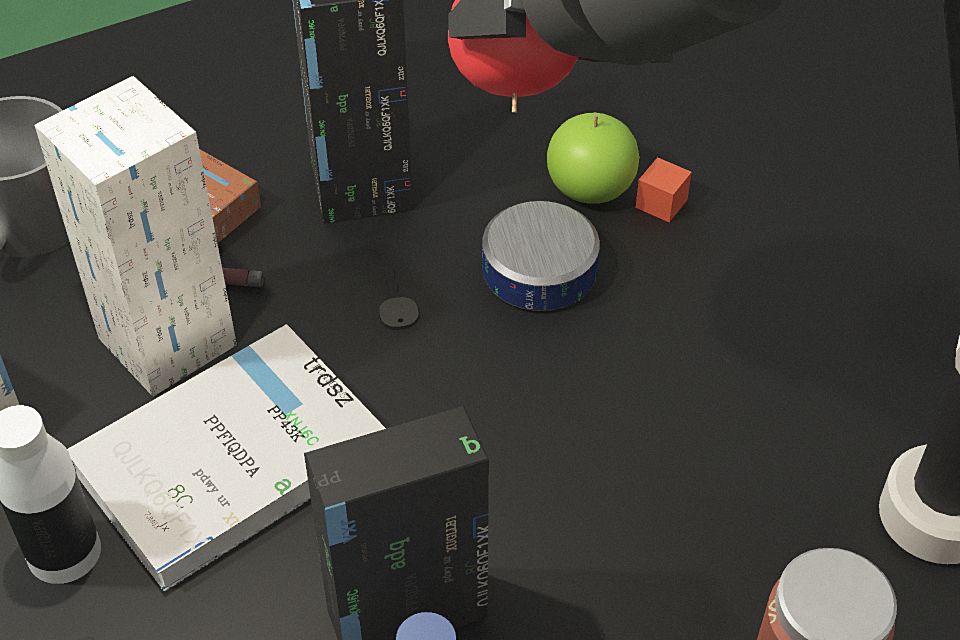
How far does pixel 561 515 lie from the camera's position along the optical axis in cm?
94.9

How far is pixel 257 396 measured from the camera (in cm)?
98.4

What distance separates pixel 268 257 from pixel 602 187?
0.26 meters

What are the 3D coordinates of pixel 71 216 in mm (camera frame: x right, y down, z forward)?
(-259, -66, 935)

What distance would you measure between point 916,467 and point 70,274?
0.61 metres

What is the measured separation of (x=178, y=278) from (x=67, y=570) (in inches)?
7.75

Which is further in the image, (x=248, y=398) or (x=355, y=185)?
(x=355, y=185)

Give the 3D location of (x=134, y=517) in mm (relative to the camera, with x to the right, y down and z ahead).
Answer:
(-216, 124, 921)

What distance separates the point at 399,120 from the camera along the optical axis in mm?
1060

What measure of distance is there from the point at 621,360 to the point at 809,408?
133 mm

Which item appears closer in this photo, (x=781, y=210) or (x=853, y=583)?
(x=853, y=583)

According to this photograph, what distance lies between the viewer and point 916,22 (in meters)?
1.28

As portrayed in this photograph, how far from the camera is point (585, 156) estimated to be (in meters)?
1.09

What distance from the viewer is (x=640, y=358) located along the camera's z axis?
1035 mm

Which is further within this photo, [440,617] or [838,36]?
[838,36]

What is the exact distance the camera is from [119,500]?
92.9 centimetres

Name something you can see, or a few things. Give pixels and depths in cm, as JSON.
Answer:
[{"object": "book", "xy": [218, 454], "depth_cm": 95.3}]

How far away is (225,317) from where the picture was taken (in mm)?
1014
